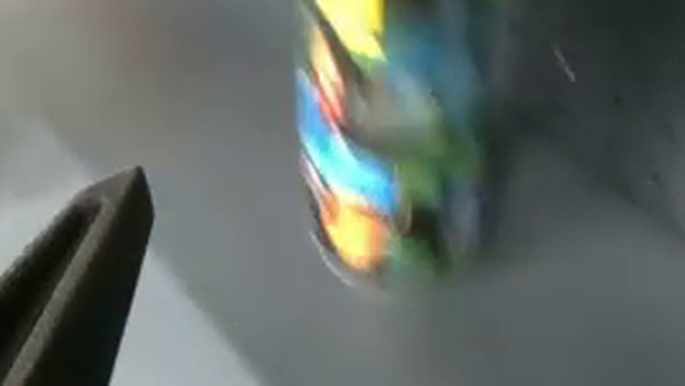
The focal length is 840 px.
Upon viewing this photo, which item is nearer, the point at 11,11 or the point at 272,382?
the point at 272,382

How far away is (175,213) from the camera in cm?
35.6

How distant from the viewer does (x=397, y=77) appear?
23.6 centimetres

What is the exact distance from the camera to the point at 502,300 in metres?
0.318

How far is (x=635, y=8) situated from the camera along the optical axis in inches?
11.11

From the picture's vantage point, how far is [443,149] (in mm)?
262

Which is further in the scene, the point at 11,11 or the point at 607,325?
the point at 11,11

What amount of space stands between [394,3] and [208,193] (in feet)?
0.553

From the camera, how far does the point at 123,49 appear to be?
0.423m

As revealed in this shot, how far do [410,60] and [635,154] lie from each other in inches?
5.25

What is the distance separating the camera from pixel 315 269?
0.334 metres

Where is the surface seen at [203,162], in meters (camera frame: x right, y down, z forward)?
(-0.060, -0.013, 0.373)

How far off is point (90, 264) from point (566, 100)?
26.5 centimetres

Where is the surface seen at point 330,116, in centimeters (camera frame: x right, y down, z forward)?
(-0.3, -2.3, 25.9)

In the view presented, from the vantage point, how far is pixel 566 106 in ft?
1.099

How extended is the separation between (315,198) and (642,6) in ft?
0.431

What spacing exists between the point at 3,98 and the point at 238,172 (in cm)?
12.6

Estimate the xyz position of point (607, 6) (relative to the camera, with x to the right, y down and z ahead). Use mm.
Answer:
(93, -66, 290)

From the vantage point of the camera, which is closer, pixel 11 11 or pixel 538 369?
pixel 538 369

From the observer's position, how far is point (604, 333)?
306 millimetres

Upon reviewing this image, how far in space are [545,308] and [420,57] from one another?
0.130 metres
